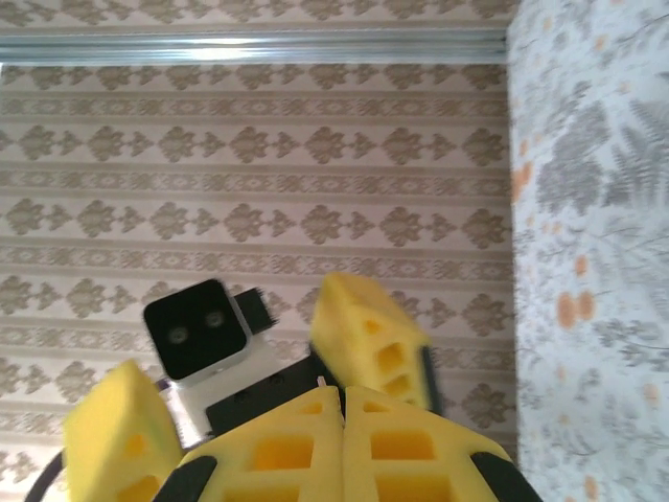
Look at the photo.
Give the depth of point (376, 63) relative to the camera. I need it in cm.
73.2 centimetres.
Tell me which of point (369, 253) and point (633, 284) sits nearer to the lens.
Point (633, 284).
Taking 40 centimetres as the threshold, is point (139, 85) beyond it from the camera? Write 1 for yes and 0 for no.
1
